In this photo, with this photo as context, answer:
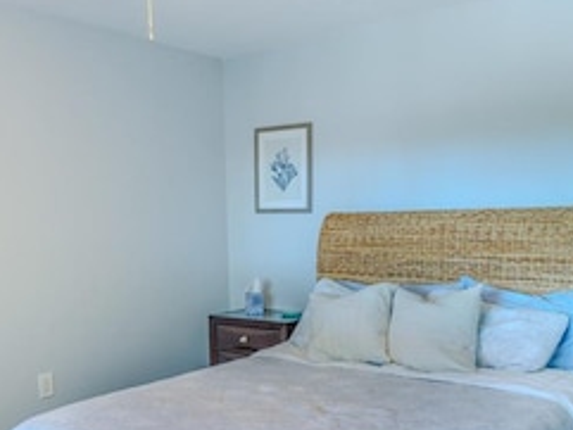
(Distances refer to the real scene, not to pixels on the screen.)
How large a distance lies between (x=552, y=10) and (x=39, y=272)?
9.29 ft

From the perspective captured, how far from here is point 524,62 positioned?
3.40m

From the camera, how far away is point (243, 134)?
448 cm

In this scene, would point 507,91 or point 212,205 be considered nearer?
point 507,91

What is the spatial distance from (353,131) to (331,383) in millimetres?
1788

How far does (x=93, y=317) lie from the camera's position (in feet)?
12.0

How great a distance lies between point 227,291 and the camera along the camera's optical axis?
455 cm

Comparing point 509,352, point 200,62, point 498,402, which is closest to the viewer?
point 498,402

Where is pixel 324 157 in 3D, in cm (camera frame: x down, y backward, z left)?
(-32, -410, -22)

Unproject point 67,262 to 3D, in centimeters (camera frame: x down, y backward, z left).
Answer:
(27, -353, 119)

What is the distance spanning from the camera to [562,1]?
3.29 m

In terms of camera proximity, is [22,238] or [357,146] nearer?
[22,238]

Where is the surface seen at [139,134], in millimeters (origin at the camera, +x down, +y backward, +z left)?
(-457, -3968, 879)

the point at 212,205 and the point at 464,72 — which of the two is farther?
the point at 212,205

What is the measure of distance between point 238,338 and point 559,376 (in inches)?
72.7

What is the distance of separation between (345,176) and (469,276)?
102cm

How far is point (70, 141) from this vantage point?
358 centimetres

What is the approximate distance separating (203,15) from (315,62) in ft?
2.68

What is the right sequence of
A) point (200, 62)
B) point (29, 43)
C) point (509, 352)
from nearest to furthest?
point (509, 352) < point (29, 43) < point (200, 62)

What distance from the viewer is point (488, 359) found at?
2.86m

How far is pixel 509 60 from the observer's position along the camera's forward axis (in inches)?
135

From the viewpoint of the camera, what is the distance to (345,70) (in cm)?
401

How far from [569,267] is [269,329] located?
159 cm
